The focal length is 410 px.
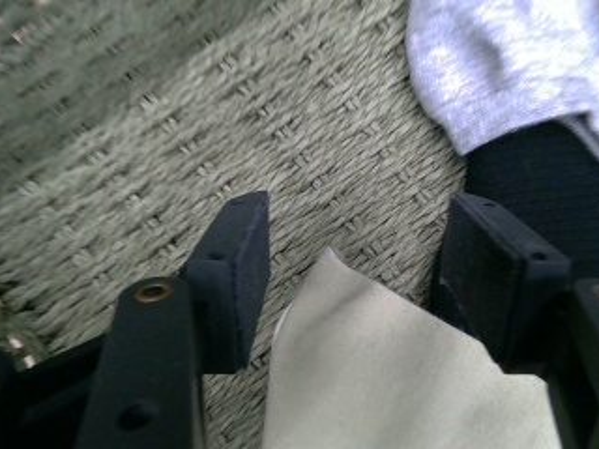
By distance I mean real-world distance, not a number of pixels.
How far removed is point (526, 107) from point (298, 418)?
116mm

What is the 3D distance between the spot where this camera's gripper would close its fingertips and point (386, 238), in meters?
0.03

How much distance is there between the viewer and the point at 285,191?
141mm

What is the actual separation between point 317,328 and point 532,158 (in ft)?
0.28

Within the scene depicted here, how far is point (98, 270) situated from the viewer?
144 mm

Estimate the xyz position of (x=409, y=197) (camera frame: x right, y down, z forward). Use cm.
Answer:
(3.8, -0.9, 13.9)

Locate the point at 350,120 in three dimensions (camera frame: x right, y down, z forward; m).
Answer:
(0.018, -0.036, 0.140)

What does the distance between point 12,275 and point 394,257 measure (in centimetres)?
13.0

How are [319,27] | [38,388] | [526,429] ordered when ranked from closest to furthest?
[38,388] → [526,429] → [319,27]

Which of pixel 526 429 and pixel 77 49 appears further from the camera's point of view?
pixel 77 49

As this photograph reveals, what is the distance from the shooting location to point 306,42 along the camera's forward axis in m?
0.14

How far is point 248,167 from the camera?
0.14m

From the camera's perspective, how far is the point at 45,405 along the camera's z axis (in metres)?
0.07

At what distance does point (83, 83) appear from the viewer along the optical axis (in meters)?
0.14

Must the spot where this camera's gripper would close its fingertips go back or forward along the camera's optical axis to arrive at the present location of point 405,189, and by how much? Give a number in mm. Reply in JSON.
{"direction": "forward", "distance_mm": 29}

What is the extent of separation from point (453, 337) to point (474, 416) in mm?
25

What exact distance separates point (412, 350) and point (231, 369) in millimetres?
67

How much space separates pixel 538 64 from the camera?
11.3cm

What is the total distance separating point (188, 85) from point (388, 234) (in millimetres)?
86

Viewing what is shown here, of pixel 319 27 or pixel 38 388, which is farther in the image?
pixel 319 27

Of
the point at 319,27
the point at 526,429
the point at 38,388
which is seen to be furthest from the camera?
the point at 319,27

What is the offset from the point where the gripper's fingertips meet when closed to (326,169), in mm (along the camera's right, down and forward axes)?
(-9, -21, 30)

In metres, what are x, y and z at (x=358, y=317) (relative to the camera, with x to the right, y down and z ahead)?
(0.019, 0.029, 0.128)

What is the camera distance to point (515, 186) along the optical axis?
12.3 centimetres

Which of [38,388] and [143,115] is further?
[143,115]

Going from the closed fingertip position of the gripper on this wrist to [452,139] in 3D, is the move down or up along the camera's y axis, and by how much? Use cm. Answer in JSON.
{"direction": "up", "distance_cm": 3.0}

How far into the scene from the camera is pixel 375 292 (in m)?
0.13
